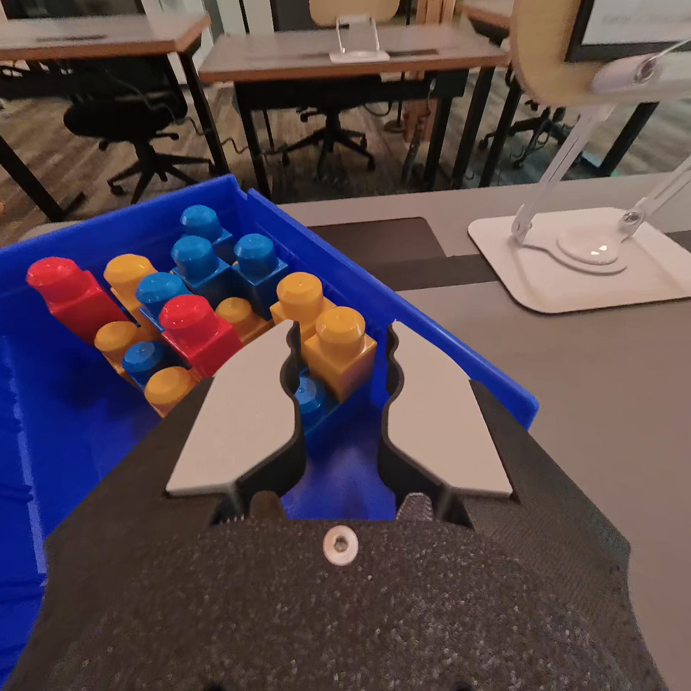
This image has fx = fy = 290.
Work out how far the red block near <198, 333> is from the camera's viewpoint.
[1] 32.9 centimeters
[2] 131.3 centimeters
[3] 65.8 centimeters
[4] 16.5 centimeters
4
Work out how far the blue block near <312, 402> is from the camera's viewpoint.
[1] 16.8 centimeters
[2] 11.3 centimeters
1
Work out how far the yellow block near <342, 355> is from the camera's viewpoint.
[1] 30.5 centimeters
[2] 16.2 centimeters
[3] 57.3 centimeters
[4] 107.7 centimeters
2
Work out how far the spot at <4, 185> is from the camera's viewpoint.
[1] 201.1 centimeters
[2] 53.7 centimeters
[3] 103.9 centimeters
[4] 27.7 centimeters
1
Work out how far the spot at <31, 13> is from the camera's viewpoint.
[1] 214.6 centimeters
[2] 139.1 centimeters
1
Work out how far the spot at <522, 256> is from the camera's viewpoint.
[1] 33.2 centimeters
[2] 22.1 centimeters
1
